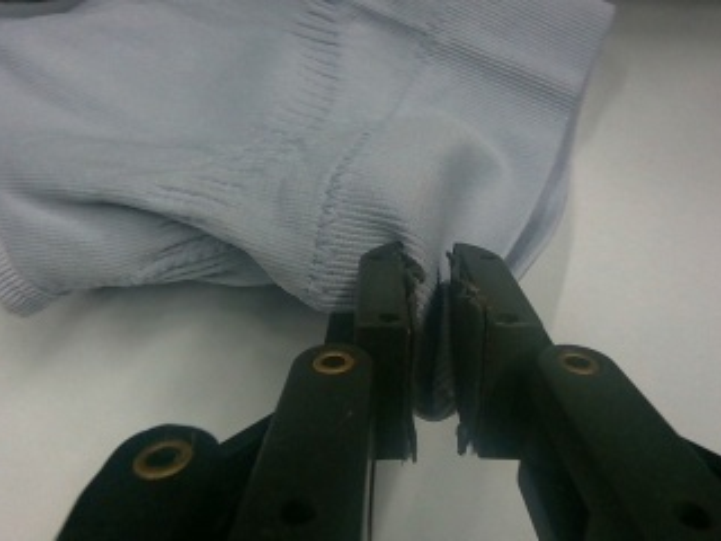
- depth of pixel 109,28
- That's 16.3 cm.
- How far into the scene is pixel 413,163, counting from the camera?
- I'd estimate 12.2 cm.
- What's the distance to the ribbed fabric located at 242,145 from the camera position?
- About 13.5 cm from the camera.
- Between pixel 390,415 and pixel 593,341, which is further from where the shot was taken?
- Pixel 593,341, by depth.
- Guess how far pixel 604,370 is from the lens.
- 6.8 cm, roughly.
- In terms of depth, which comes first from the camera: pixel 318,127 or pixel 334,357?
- Should be pixel 334,357.
